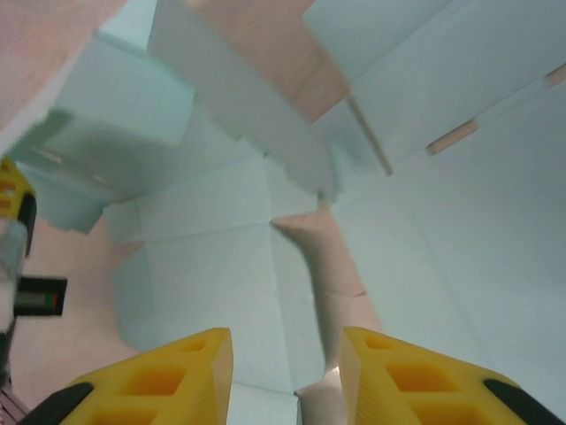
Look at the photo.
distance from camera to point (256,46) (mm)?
207 mm
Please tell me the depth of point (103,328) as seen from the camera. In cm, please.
35.6 cm
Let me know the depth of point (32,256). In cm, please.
48.4 cm
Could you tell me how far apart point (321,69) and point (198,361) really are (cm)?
15.6 cm
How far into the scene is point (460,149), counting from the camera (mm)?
140 mm
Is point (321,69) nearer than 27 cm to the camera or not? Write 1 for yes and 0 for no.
1
